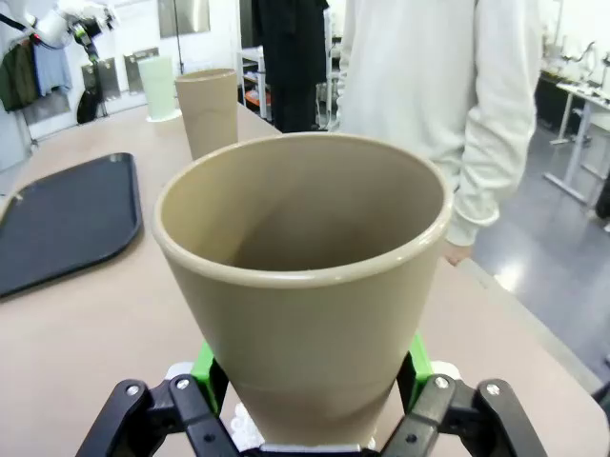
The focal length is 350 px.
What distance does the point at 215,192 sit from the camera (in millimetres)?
110

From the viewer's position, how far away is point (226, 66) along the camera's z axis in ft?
12.735

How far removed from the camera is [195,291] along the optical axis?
2.87 inches

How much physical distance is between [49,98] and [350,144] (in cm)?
444.9

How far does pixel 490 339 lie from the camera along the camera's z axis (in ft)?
0.864

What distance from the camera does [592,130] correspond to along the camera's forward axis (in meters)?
3.723

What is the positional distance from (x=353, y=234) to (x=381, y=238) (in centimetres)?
1.3

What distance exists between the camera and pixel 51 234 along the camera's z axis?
392mm

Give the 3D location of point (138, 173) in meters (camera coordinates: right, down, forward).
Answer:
(-0.283, -0.112, 0.528)

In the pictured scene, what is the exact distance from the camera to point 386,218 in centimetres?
11.6

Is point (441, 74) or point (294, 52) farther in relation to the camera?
point (294, 52)

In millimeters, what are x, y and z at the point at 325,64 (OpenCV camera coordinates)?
(126, -1205, 2161)

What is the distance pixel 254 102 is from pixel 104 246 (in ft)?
10.061

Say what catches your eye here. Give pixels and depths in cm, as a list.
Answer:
- tray (57, 219): 42.4 cm
- brown cup (303, 287): 6.2 cm

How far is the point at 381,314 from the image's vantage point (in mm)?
72

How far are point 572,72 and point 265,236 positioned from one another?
483.4cm

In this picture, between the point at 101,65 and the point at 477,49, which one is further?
the point at 101,65

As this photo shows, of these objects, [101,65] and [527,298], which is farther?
[101,65]
